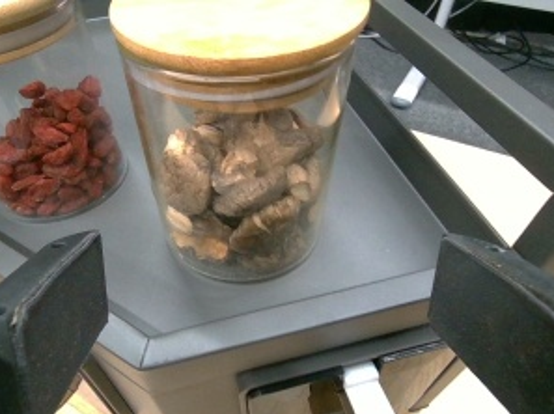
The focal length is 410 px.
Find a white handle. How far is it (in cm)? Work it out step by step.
Pixel: (364, 396)
Opposite edges: (353, 407), (385, 394)
Size in pixels = √((385 - 353)² + (407 - 394)²) = 35 px
True size ≈ 1.2 cm
Depth = focal length × true size / size in pixels = 410 × 1.2 / 35 = 14.1 cm
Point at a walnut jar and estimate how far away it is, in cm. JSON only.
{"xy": [239, 176], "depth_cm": 11.3}
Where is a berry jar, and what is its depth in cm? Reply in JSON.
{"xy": [47, 140], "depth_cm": 15.4}
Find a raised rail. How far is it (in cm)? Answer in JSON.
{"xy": [489, 112], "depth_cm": 13.0}
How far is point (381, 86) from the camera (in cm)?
159.1
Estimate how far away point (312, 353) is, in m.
0.134
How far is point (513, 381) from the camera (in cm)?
7.0
